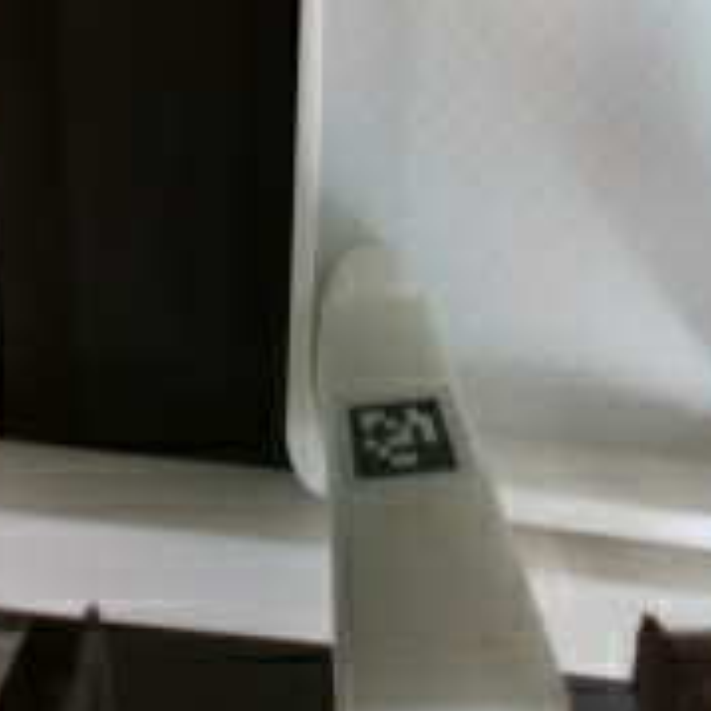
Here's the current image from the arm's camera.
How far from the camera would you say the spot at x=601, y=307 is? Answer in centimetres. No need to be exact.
22
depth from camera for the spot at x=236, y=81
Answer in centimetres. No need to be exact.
20
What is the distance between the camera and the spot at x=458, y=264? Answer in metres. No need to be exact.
0.22
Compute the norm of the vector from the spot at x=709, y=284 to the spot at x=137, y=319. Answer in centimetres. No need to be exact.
20
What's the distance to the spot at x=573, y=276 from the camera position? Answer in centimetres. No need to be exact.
22
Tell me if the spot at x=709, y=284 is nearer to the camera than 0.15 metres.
no
